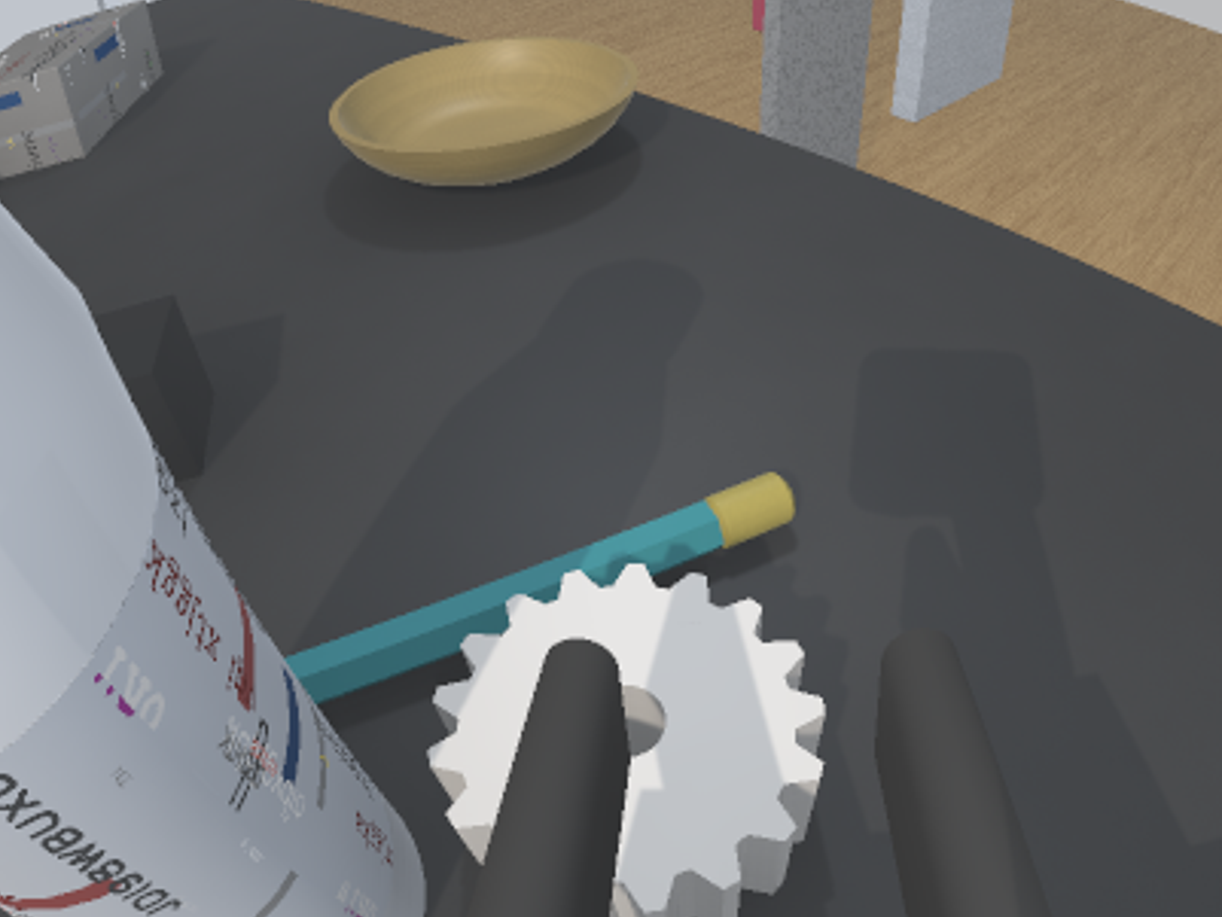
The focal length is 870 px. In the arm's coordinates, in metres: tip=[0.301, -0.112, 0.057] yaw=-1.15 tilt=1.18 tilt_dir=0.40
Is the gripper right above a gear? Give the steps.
Gear: at (687, 775)
Where the gripper would land, going straight down: (743, 805)
Gap right in the image: about -0.006 m
Gap up in the image: about 0.004 m
Image right, in the arm's axes = (cos(yaw), sin(yaw)) = (cos(-1.15), sin(-1.15)) = (0.408, -0.913)
Image up, in the arm's axes = (-sin(yaw), cos(yaw)) = (0.913, 0.408)
Move = gap right * image right + gap up * image up = -0.006 * (0.408, -0.913) + 0.004 * (0.913, 0.408) = (0.001, 0.007) m
New position = tip + move = (0.301, -0.112) + (0.001, 0.007) = (0.302, -0.105) m
Distance to move = sqrt(0.001^2 + 0.007^2) = 0.007 m
Lined up (within 0.02 m)? 0.007 < 0.02, so yes
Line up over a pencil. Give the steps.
Pencil: at (486, 604)
Where the gripper would land, going straight down: (743, 805)
Gap right in the image: about -0.039 m
Gap up in the image: about 0.038 m
Image right, in the arm's axes = (cos(yaw), sin(yaw)) = (cos(-1.15), sin(-1.15)) = (0.408, -0.913)
Image up, in the arm's axes = (-sin(yaw), cos(yaw)) = (0.913, 0.408)
Move = gap right * image right + gap up * image up = -0.039 * (0.408, -0.913) + 0.038 * (0.913, 0.408) = (0.019, 0.051) m
New position = tip + move = (0.301, -0.112) + (0.019, 0.051) = (0.320, -0.061) m
Distance to move = sqrt(0.019^2 + 0.051^2) = 0.054 m
Lined up before the move (within 0.02 m)? 0.054 >= 0.02, so no
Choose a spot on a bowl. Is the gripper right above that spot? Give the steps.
Bowl: at (486, 108)
Where the gripper would land, going straight down: (743, 805)
Gap right in the image: about -0.084 m
Gap up in the image: about 0.247 m
Image right, in the arm's axes = (cos(yaw), sin(yaw)) = (cos(-1.15), sin(-1.15)) = (0.408, -0.913)
Image up, in the arm's axes = (-sin(yaw), cos(yaw)) = (0.913, 0.408)
Move = gap right * image right + gap up * image up = -0.084 * (0.408, -0.913) + 0.247 * (0.913, 0.408) = (0.191, 0.177) m
New position = tip + move = (0.301, -0.112) + (0.191, 0.177) = (0.492, 0.065) m
Distance to move = sqrt(0.191^2 + 0.177^2) = 0.260 m
Lined up (within 0.02 m)? 0.260 >= 0.02, so no
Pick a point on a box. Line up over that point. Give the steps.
Box: at (50, 92)
Where the gripper would land, going straight down: (743, 805)
Gap right in the image: about -0.281 m
Gap up in the image: about 0.248 m
Image right, in the arm's axes = (cos(yaw), sin(yaw)) = (cos(-1.15), sin(-1.15)) = (0.408, -0.913)
Image up, in the arm's axes = (-sin(yaw), cos(yaw)) = (0.913, 0.408)
Move = gap right * image right + gap up * image up = -0.281 * (0.408, -0.913) + 0.248 * (0.913, 0.408) = (0.112, 0.358) m
New position = tip + move = (0.301, -0.112) + (0.112, 0.358) = (0.413, 0.246) m
Distance to move = sqrt(0.112^2 + 0.358^2) = 0.375 m
Lined up before the move (within 0.02 m)? 0.375 >= 0.02, so no
